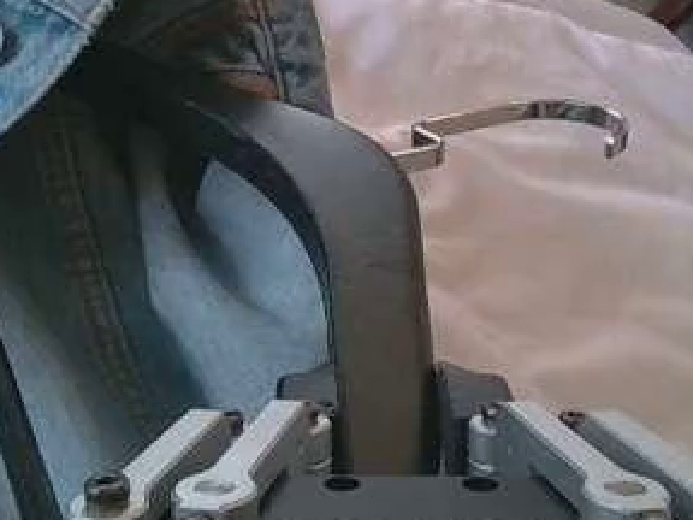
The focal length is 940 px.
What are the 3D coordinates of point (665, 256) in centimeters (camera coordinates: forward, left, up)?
(59.8, -20.2, 0.3)

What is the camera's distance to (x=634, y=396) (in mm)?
495

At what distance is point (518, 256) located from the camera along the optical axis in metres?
0.528

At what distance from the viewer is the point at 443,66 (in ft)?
2.030

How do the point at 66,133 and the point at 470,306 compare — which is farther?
the point at 470,306

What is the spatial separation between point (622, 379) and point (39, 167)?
0.326 meters

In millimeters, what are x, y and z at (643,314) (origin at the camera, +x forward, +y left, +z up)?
(548, -171, -31)

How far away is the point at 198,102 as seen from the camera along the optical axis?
282 mm

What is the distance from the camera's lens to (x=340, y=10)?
0.596m

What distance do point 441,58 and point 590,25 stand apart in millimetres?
864

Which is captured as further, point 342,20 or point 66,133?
point 342,20

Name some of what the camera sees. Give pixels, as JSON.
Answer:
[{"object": "black clothes hanger", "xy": [366, 270]}]

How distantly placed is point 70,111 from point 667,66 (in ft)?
2.257

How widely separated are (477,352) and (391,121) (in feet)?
0.548

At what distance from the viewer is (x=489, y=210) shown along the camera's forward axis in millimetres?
542

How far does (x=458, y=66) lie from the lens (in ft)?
2.057

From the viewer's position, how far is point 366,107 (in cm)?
55.6
